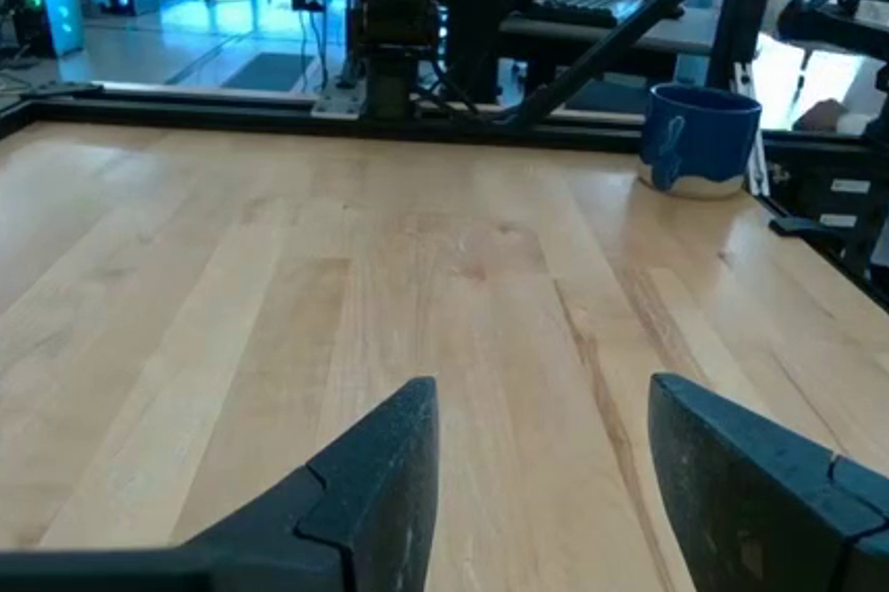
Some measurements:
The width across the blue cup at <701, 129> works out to 3.7 inches.
